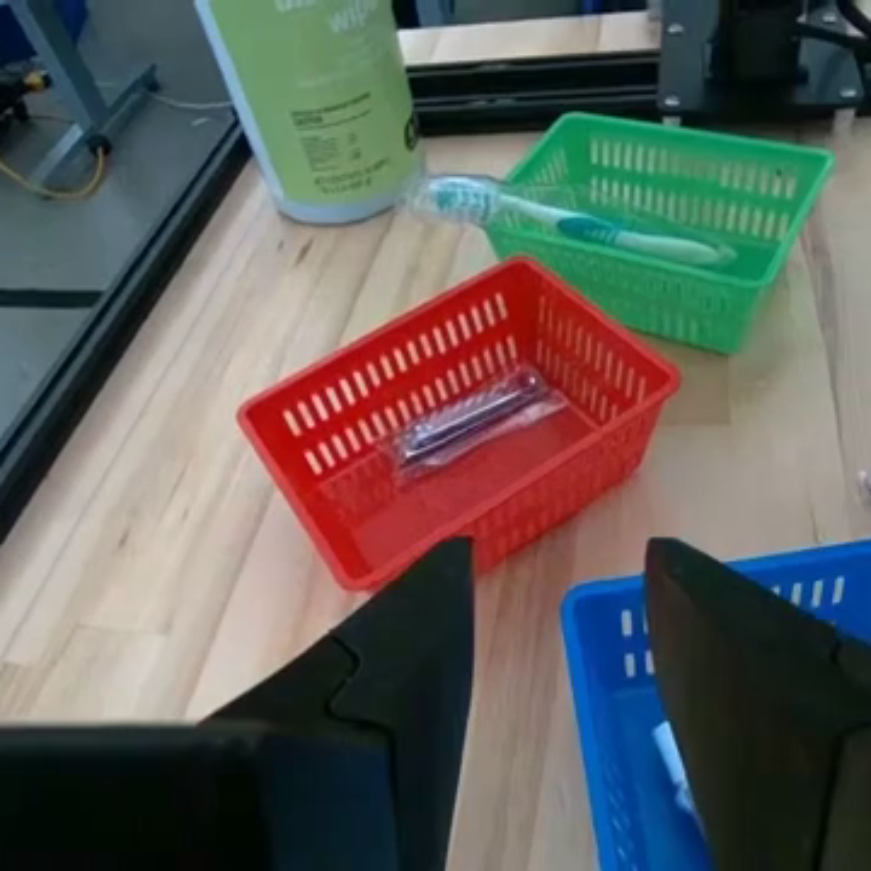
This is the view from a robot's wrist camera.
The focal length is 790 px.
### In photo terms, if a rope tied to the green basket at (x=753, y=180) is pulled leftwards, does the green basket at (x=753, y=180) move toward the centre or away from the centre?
toward the centre

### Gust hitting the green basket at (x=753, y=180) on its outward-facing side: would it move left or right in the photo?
left

